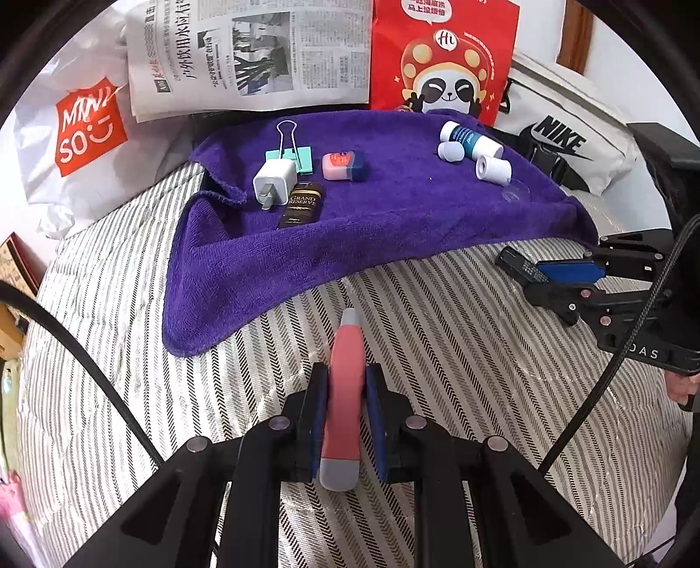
The real-world distance between the black bar near (518, 264) and the striped bedcover near (131, 349) is approximately 27 cm.
Looking at the point at (224, 370) and the black bar near (518, 264), the camera sits closer to the point at (224, 370).
The 3D distance between the point at (479, 316) and the point at (309, 122) comes to 26 cm.
The vector from the point at (419, 352) to the point at (224, 370) has a length of 10 cm.
Looking through the camera, the striped bedcover near (131, 349) is about 13 cm away.
A string stretched from the point at (200, 440) to the point at (134, 264) would measure 18 cm.
